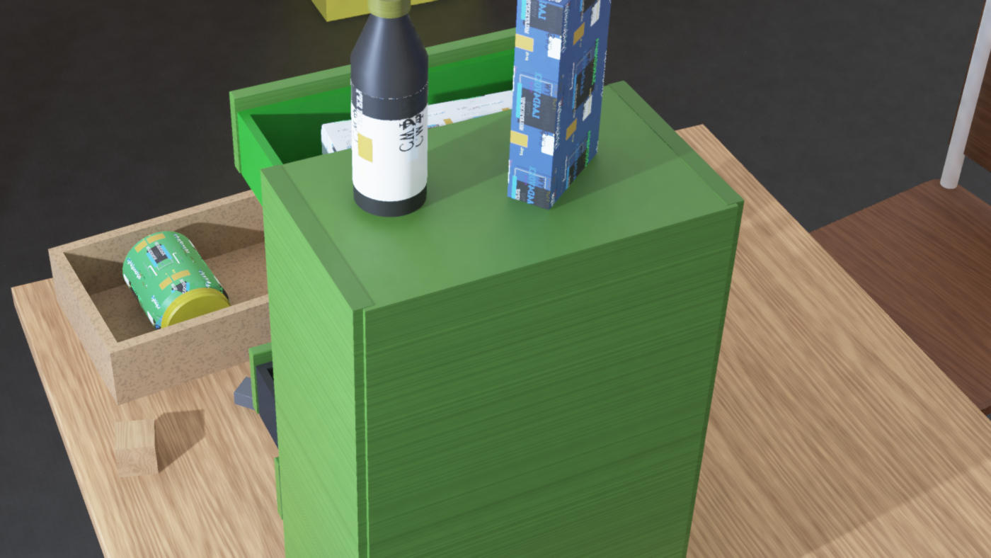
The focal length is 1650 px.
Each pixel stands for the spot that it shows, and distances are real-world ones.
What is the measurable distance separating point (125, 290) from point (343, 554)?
0.685 metres

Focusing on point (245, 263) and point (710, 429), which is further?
point (245, 263)

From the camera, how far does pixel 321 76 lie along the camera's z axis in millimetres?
1411

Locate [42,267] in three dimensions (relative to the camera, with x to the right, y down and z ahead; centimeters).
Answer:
(-88.7, -2.3, 323.1)

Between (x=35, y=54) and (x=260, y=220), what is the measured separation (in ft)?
6.779

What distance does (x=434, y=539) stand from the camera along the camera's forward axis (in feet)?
4.363

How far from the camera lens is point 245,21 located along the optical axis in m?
3.985

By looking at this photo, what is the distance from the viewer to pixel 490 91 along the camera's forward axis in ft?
4.893

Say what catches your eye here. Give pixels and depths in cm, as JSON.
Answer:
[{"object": "bottle", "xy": [389, 112], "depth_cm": 117.1}]

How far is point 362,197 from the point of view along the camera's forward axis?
1.229m

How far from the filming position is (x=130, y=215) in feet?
11.058

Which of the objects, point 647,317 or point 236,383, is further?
point 236,383

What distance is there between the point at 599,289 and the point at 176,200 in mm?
2304

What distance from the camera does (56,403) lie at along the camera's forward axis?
69.86 inches

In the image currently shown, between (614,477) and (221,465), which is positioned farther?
(221,465)

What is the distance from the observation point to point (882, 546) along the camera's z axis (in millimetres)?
1659

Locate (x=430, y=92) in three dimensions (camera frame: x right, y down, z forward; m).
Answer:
(-0.058, -0.165, 1.460)

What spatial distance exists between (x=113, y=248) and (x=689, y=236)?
0.866 meters
